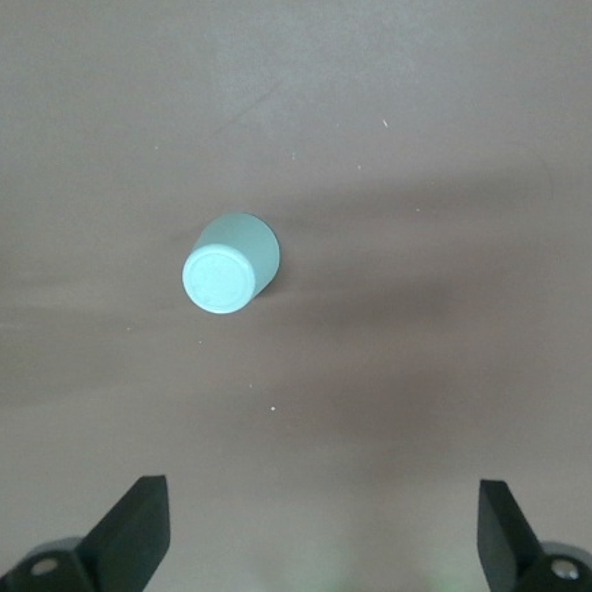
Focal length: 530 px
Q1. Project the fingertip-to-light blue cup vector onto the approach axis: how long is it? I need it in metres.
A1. 0.244

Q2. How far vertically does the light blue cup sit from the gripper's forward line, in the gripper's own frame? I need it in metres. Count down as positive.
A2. -0.060

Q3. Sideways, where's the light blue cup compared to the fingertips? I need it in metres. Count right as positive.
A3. -0.087

